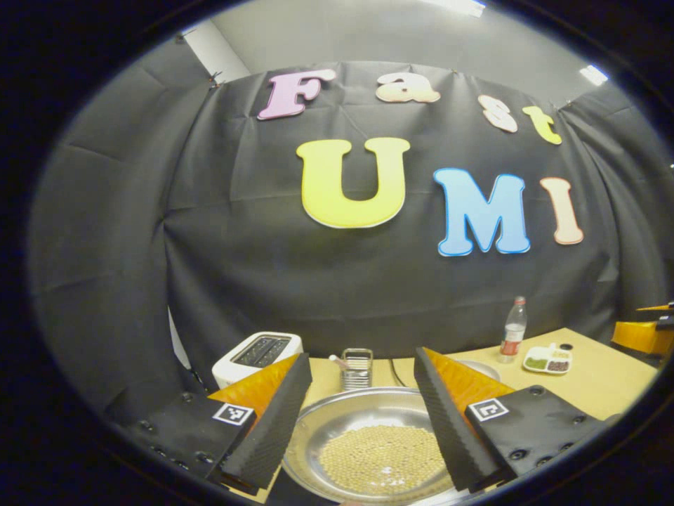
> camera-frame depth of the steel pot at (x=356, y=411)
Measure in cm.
28.3 centimeters
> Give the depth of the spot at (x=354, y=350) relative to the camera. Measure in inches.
21.4 inches
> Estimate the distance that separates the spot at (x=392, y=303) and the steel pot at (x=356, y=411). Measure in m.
0.396 meters
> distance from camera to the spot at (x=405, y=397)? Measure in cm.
28.4 centimeters
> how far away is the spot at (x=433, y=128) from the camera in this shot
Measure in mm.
638 millimeters
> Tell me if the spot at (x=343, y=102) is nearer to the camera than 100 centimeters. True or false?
true
